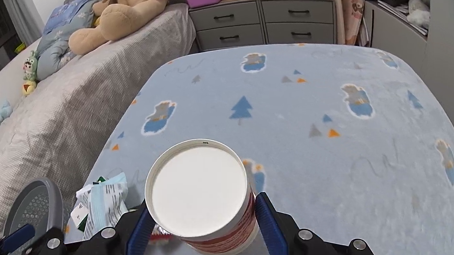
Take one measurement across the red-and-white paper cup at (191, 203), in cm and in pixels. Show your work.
Physical span ≈ 4.9 cm
Opposite edges: (152, 217), (250, 184)
Span in pixels = √((250 - 152)² + (217 - 184)²) = 103 px
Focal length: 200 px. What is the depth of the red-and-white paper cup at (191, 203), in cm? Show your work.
Depth = focal length × physical span / span in pixels = 200 × 4.9 / 103 = 9.5 cm
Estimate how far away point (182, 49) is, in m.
1.03
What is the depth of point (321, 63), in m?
0.33
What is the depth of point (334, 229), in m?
0.15
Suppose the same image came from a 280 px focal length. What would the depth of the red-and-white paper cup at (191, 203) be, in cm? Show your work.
Depth = focal length × physical span / span in pixels = 280 × 4.9 / 103 = 13.3 cm
